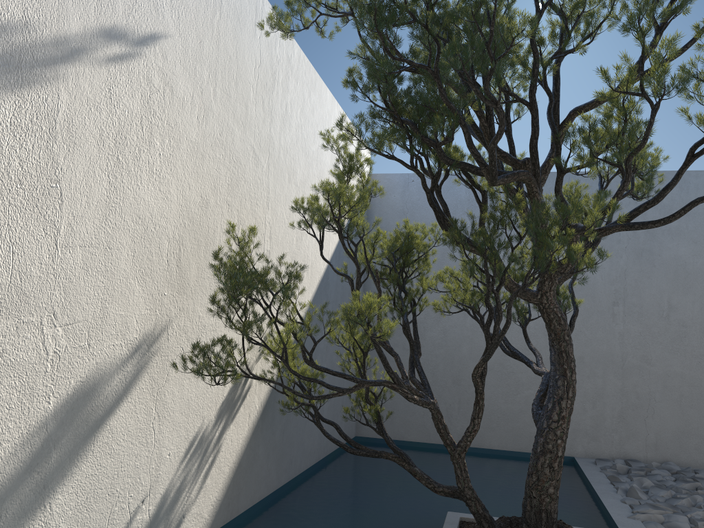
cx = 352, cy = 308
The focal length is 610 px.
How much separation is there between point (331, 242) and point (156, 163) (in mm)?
2663

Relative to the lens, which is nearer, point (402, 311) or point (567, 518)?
point (402, 311)

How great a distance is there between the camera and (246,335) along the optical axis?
243 cm

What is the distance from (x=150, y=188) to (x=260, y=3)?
1628 millimetres

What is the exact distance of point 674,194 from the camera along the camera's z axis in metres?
5.71

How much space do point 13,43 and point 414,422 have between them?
508 cm

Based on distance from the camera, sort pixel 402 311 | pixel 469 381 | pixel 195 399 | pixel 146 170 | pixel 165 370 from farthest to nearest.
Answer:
pixel 469 381 > pixel 402 311 > pixel 195 399 > pixel 165 370 > pixel 146 170

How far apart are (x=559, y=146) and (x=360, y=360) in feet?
5.20

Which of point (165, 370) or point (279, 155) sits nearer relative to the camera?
point (165, 370)

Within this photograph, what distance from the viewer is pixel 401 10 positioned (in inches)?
82.3

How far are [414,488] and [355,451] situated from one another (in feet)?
4.25

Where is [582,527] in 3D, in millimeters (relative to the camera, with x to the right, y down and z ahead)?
(1424, 1355, 3754)

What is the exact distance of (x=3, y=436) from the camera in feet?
5.89

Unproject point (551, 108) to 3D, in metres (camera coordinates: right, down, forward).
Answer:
(0.88, -0.88, 2.68)

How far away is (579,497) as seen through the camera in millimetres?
4482

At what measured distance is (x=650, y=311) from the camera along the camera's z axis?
5.71m

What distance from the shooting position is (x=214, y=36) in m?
2.95

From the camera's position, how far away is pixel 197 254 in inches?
114

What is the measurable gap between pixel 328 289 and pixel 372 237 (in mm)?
1783

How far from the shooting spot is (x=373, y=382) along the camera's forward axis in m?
2.92

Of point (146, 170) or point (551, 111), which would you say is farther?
point (551, 111)

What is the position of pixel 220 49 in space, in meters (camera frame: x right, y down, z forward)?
(-0.65, -1.28, 3.02)

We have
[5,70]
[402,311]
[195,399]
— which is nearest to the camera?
[5,70]
